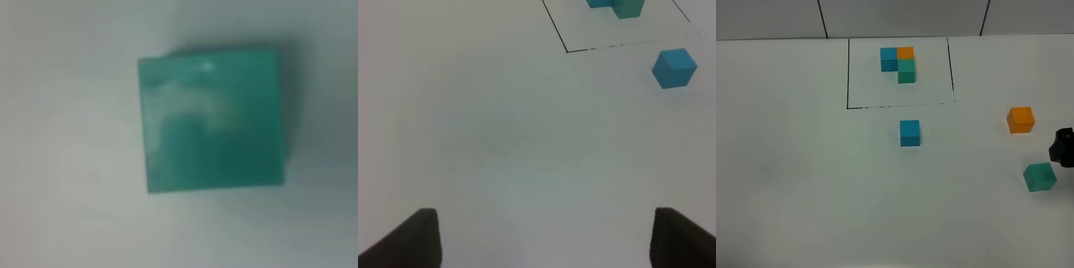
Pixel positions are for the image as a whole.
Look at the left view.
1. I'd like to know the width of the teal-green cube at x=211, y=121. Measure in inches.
Close to 1.6 inches.
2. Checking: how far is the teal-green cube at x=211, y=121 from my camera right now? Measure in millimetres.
It's roughly 223 millimetres from the lens.
